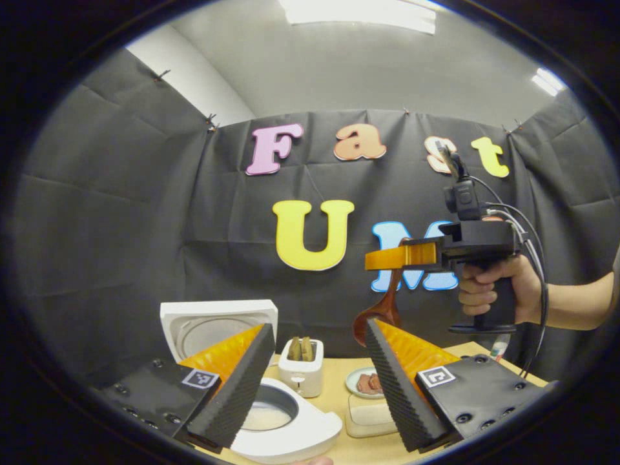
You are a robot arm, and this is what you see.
Measure the straight-line distance from the small plate at (352, 383) to the white toaster at (302, 366). Measure in inches. Roughly is fine. Answer in a sentence.

The straight-line distance between the small plate at (352, 383) and the white toaster at (302, 366) is 10 in.

From the camera, how far is the small plate at (352, 383)? Measure in inches. Roughly is fine. Answer in a sentence.

The distance from the camera to the small plate at (352, 383) is 21 in.

depth from camera for the surface at (171, 237)
Measure in inches. Roughly is fine. Answer in a sentence.

The z-distance from the camera to the surface at (171, 237) is 34 in.

What's the camera depth reading for the surface at (157, 200)? Measure in inches. Roughly is fine. Answer in a sentence.

The distance from the camera to the surface at (157, 200) is 31 in.

Range to the white toaster at (302, 366)? Measure in inches. Roughly is fine. Answer in a sentence.

The z-distance from the camera to the white toaster at (302, 366) is 19 in.

Depth reading at the surface at (356, 356)? Measure in inches. Roughly is fine. Answer in a sentence.

Looking through the camera, the surface at (356, 356) is about 30 in away.

